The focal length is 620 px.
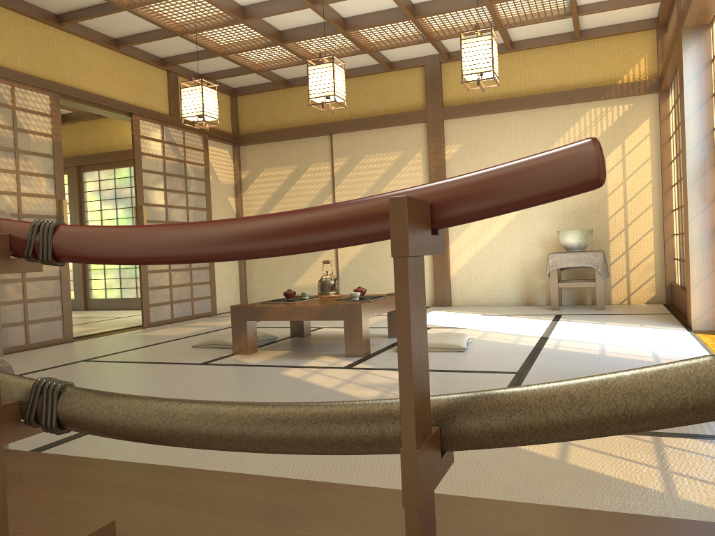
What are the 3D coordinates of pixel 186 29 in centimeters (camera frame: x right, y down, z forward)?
(-166, -231, 601)

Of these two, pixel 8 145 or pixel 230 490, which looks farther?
pixel 8 145

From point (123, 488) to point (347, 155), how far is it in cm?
667

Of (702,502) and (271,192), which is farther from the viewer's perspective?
(271,192)

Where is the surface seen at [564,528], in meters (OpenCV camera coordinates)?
(0.40, 0.50, 1.19)

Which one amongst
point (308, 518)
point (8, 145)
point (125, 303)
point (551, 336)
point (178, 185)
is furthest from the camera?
point (125, 303)

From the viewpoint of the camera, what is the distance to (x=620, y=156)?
6.69 metres

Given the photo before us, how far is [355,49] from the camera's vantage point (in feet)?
22.6

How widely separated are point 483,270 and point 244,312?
12.2 ft

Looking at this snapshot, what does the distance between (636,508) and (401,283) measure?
1.27 metres

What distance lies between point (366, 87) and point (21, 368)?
5.17 metres

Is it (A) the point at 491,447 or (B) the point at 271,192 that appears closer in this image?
(A) the point at 491,447

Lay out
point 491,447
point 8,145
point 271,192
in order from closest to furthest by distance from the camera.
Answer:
point 491,447 → point 8,145 → point 271,192

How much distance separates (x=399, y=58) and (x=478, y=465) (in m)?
6.31

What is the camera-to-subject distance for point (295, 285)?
8.24 m

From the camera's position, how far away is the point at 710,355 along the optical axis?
650 mm

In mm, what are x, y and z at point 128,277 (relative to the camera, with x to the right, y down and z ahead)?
(-3435, 141, 9274)

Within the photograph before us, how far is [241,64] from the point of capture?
7069 millimetres

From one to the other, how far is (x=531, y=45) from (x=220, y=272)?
4650 mm

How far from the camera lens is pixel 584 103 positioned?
6796 mm

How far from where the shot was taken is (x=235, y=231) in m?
0.83

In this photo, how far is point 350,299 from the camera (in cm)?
447

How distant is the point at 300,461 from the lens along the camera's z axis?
2039mm
